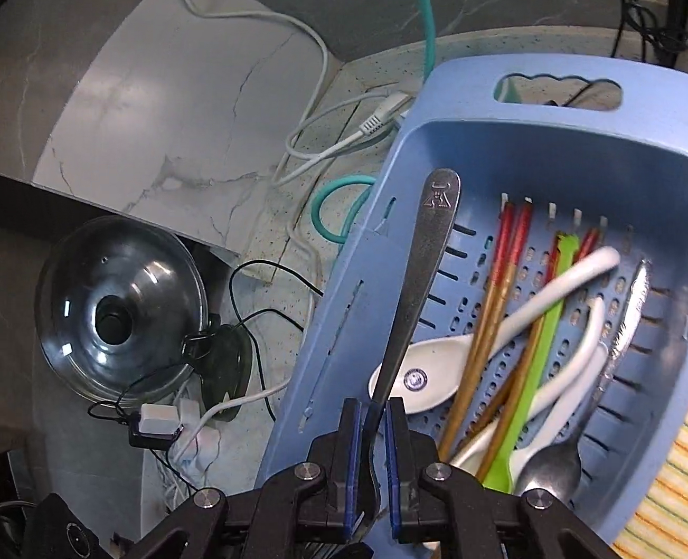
### Where along the depth axis is the spot at pixel (229, 273), counting from the camera, in centimetres? Spell it out.
fifty-one centimetres

### Determine whether the green spoon at pixel (539, 366) is positioned farther from the camera than the power strip at pixel (159, 421). (yes/no)
no

### So how far away from us is the steel spoon at pixel (555, 465) in this picture, in centimetres? Spell it out.
twelve centimetres

### How far is the spot at pixel (339, 209) away from the power strip at pixel (159, 421), in centimetres? Spell it out.
thirty-five centimetres

### Distance from camera: which is greater, the spot at pixel (361, 244) or the spot at pixel (116, 334)?
the spot at pixel (116, 334)

### The green spoon at pixel (539, 366) from the steel spoon at pixel (555, 465), distance, in centimetres? Spell it out.
six centimetres

### Camera-to-spot at pixel (339, 209) range, in centimetres? Spell it out.
thirty-five centimetres

